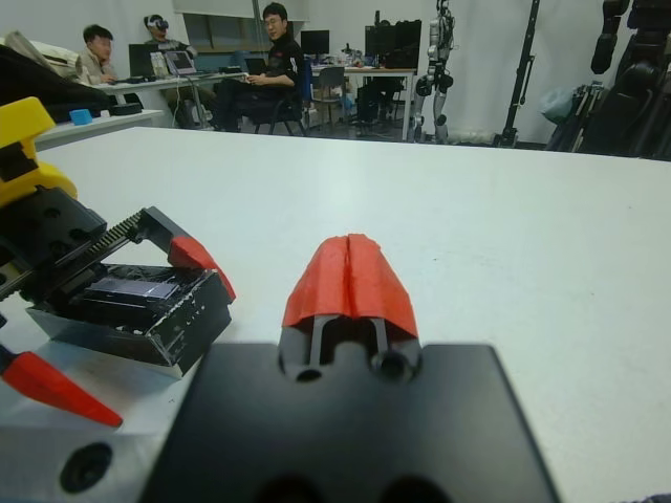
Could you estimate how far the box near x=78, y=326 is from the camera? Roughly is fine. 18 cm
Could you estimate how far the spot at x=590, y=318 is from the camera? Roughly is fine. 21 cm
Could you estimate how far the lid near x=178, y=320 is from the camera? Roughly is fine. 17 cm
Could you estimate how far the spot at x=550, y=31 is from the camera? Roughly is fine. 211 cm
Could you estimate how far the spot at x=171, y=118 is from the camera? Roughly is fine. 256 cm
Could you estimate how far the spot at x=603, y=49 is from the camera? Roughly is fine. 113 cm
